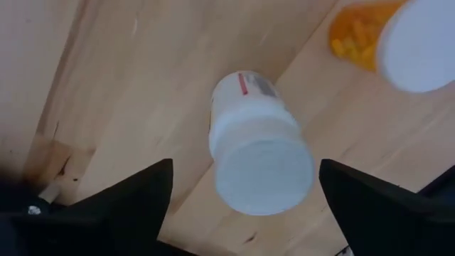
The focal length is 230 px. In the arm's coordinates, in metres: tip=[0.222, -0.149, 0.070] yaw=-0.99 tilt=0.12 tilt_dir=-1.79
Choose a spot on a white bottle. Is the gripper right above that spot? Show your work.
White bottle: pixel (259, 148)
Going straight down, the gripper lands at: (250, 170)
Error right in the image ≈ 0.003 m
Error up in the image ≈ 0.016 m
Image right, in the arm's axes = (cos(yaw), sin(yaw)) = (cos(-0.99), sin(-0.99)) = (0.549, -0.836)
Image up, in the arm's axes = (-sin(yaw), cos(yaw)) = (0.836, 0.549)
Move = error right × image right + error up × image up = 0.003 × (0.549, -0.836) + 0.016 × (0.836, 0.549) = (0.015, 0.006) m
Goal = tip + move = (0.222, -0.149) + (0.015, 0.006) = (0.237, -0.143) m
Distance to move = √(0.015² + 0.006²) = 0.016 m
Lined up (within 0.02 m)? 0.016 < 0.02, so yes
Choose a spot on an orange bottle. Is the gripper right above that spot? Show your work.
Orange bottle: pixel (359, 35)
Going straight down, the gripper lands at: (250, 170)
Error right in the image ≈ 0.064 m
Error up in the image ≈ 0.058 m
Image right, in the arm's axes = (cos(yaw), sin(yaw)) = (cos(-0.99), sin(-0.99)) = (0.549, -0.836)
Image up, in the arm's axes = (-sin(yaw), cos(yaw)) = (0.836, 0.549)
Move = error right × image right + error up × image up = 0.064 × (0.549, -0.836) + 0.058 × (0.836, 0.549) = (0.084, -0.022) m
Goal = tip + move = (0.222, -0.149) + (0.084, -0.022) = (0.306, -0.171) m
Distance to move = √(0.084² + (-0.022)²) = 0.087 m
Lined up (within 0.02 m)? 0.087 ≥ 0.02, so no
